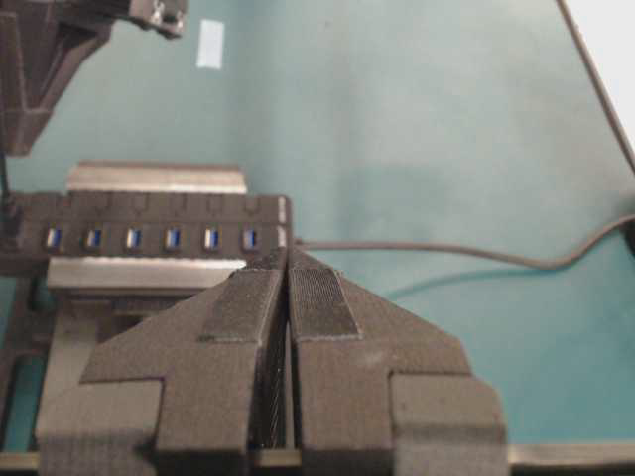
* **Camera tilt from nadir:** 35°
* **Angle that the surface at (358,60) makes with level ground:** 0°
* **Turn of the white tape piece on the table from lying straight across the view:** 85°
